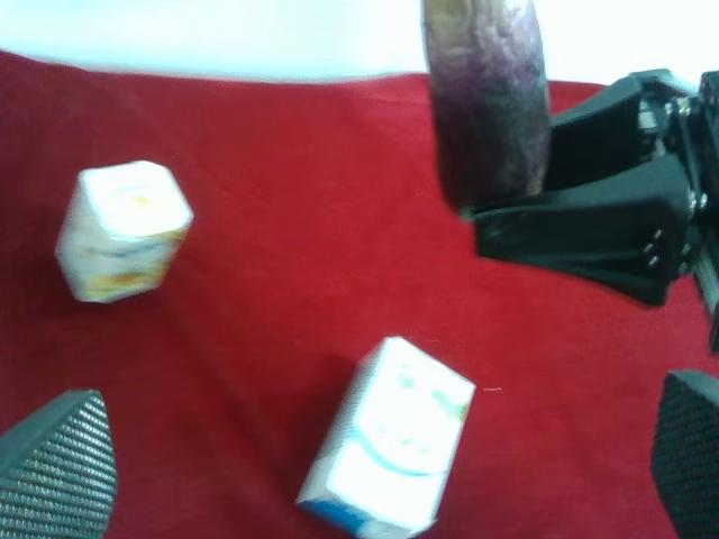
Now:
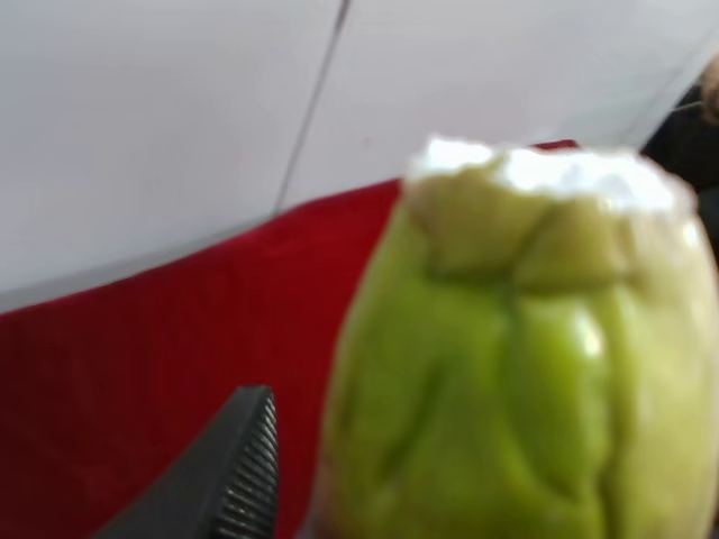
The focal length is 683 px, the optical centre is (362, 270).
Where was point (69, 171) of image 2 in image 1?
out of view
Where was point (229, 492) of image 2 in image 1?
on the gripper
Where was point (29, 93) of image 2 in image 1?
out of view
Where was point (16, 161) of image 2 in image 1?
out of view
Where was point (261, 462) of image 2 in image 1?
on the gripper
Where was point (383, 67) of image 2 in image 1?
out of view
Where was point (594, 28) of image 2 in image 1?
out of view
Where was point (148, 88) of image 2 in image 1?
out of view
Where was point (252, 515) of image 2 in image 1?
on the gripper
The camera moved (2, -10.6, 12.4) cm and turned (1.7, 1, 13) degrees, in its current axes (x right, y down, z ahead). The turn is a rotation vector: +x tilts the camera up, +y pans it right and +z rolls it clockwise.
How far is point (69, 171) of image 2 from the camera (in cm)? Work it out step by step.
In image 1: out of view, so can't triangulate
Depth by eye ≈ 33.8 cm
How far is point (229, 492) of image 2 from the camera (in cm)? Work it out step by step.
In image 1: it moves with the camera, so can't triangulate
Depth by eye ≈ 8.2 cm
